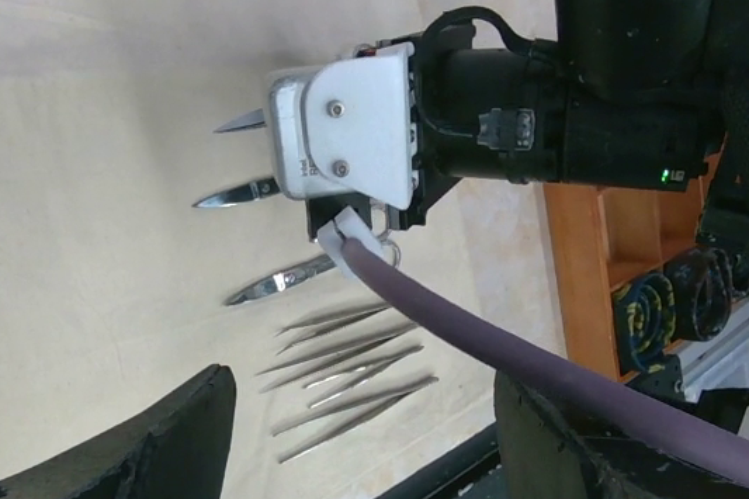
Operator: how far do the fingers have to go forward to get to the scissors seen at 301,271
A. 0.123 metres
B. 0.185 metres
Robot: B
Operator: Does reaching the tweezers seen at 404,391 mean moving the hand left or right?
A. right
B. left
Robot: A
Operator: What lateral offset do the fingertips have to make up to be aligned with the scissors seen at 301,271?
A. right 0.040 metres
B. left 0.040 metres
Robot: B
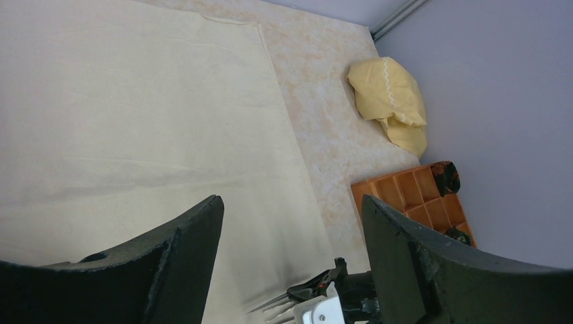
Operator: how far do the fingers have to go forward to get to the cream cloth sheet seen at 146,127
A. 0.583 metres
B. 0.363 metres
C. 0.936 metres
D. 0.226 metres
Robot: D
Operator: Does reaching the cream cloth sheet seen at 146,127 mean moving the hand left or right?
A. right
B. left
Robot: B
